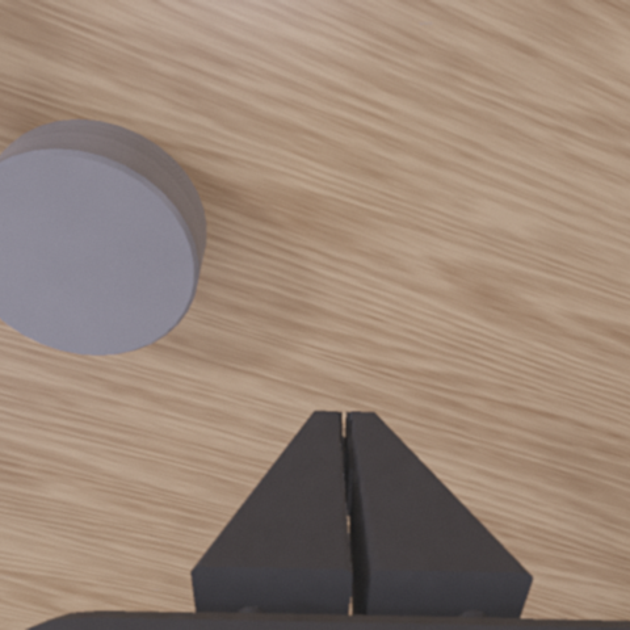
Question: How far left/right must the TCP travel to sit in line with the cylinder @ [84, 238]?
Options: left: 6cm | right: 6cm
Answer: left: 6cm

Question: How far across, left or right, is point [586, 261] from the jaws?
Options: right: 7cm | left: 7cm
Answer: right: 7cm

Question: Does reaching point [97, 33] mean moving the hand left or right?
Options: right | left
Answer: left

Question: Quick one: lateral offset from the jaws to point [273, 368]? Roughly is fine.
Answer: Left: 2cm

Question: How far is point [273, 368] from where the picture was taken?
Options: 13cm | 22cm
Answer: 22cm

